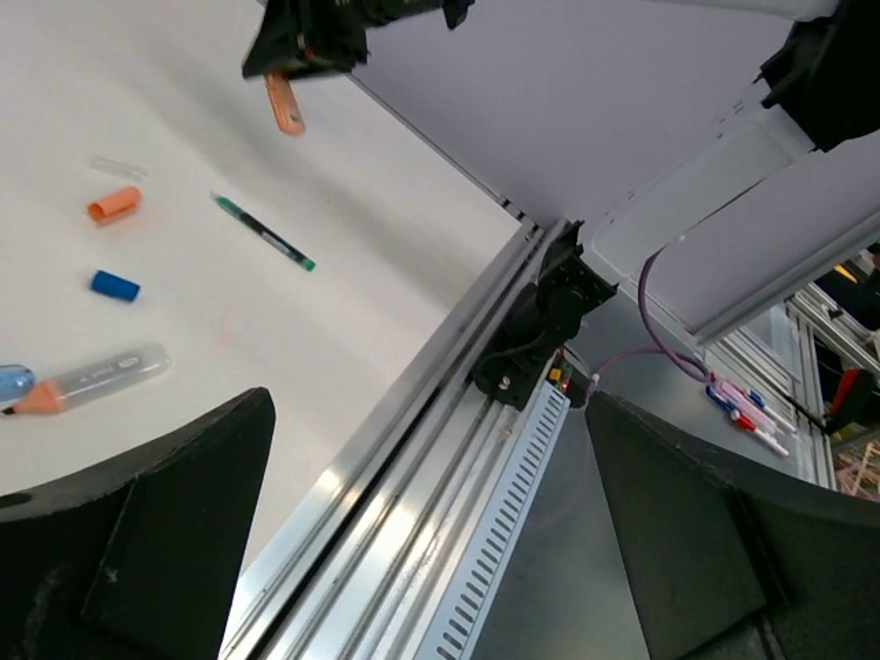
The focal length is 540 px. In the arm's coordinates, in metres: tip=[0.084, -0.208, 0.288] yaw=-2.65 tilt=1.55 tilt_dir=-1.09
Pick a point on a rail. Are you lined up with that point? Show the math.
Rail: pixel (413, 454)
Spot straight below the gripper: (228, 606)
Offset right in the picture ≈ 0.126 m
Offset up in the picture ≈ 0.139 m
Picture right, in the arm's axes = (cos(yaw), sin(yaw)) = (cos(-2.65), sin(-2.65)) = (-0.882, -0.472)
Picture up, in the arm's axes = (-sin(yaw), cos(yaw)) = (0.472, -0.882)
Move = offset right × picture right + offset up × picture up = 0.126 × (-0.882, -0.472) + 0.139 × (0.472, -0.882) = (-0.046, -0.182) m
Goal = tip + move = (0.084, -0.208) + (-0.046, -0.182) = (0.038, -0.390) m
Distance to move = √((-0.046)² + (-0.182)²) = 0.188 m
Lined up (within 0.02 m)? 0.188 ≥ 0.02, so no
